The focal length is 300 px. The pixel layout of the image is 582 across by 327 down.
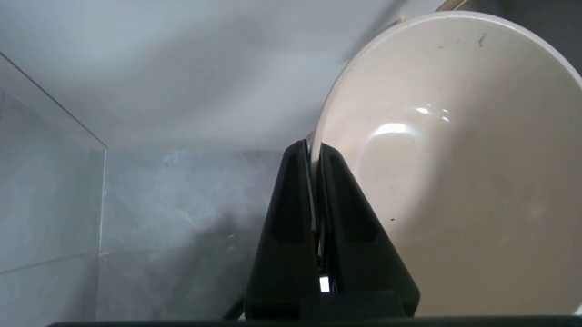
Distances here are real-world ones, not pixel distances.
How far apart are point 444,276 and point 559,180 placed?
0.218ft

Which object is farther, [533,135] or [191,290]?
[191,290]

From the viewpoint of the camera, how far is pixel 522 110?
0.135 m

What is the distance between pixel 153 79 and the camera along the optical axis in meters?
0.306

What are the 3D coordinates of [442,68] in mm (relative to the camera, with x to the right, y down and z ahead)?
(71, -45, 136)

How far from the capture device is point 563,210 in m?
0.127

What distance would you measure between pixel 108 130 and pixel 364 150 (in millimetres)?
438

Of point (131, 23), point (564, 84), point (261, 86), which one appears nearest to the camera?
point (564, 84)

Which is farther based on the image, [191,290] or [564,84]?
[191,290]

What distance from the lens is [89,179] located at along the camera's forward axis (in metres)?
0.557

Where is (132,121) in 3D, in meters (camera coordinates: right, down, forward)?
(-0.224, -0.065, 0.422)

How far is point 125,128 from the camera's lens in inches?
17.76

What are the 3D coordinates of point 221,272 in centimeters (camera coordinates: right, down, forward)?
(-15.8, 24.7, 68.8)

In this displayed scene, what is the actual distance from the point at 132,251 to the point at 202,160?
9.69 inches

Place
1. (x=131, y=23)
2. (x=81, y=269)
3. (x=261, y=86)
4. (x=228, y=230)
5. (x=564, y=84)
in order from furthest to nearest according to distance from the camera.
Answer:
(x=228, y=230)
(x=81, y=269)
(x=261, y=86)
(x=131, y=23)
(x=564, y=84)

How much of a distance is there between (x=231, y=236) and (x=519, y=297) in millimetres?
635

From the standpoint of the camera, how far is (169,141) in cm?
54.2

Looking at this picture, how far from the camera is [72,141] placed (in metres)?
0.477

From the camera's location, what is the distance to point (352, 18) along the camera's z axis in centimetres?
24.0

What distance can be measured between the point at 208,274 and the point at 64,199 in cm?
33.8

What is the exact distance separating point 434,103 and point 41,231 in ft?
1.625

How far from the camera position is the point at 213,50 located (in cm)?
26.4
